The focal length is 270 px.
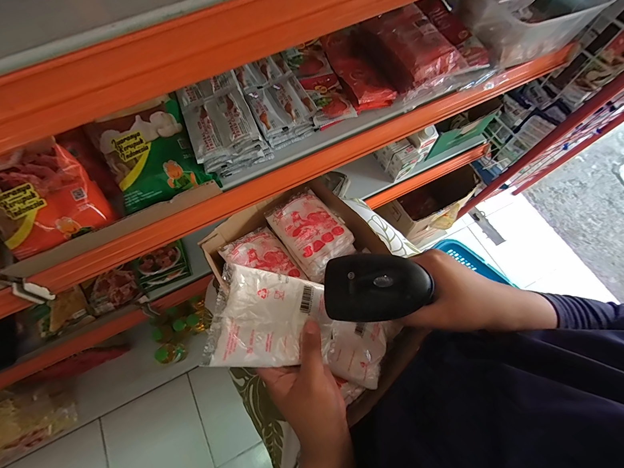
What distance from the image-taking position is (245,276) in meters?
0.261

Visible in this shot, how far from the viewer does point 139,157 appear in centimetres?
31.3

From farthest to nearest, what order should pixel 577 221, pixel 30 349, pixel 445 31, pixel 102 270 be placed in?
pixel 577 221
pixel 30 349
pixel 445 31
pixel 102 270

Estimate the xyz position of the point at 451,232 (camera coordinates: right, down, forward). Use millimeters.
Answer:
(584, -8, 1128)

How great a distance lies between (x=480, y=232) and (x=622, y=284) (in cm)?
69.8

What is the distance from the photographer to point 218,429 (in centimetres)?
90.4

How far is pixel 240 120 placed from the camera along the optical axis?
31.2 cm

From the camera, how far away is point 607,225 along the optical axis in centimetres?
127.3

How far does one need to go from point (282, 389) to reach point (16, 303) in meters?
0.336

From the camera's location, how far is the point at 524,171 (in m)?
0.995

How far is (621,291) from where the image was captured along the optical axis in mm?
1162

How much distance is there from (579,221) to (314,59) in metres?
1.554

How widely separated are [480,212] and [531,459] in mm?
1141

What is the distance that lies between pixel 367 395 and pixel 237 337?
18.3 centimetres

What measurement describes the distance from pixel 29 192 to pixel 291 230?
295 millimetres

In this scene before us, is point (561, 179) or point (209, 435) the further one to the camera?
point (561, 179)

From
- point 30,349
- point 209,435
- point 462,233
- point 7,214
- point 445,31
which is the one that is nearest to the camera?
point 7,214

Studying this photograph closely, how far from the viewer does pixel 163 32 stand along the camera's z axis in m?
0.180

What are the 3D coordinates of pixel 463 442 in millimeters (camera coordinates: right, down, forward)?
(106, 145, 188)

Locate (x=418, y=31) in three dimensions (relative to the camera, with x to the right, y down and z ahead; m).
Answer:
(0.141, -0.267, 0.357)

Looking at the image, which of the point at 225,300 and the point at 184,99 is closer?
the point at 225,300

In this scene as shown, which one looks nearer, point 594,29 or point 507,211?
point 594,29

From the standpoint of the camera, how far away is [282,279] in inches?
10.95
